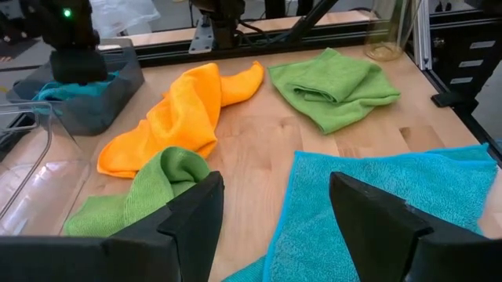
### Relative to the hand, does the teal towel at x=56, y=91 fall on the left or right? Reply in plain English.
With the gripper as reference, the teal towel at x=56, y=91 sits to the left.

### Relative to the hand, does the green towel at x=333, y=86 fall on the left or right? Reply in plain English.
With the gripper as reference, the green towel at x=333, y=86 sits to the right.

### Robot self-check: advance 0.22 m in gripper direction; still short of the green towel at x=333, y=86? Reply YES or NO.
YES

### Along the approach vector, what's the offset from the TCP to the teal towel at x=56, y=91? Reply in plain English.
The gripper's remaining advance to be level with the teal towel at x=56, y=91 is 30.2 cm.

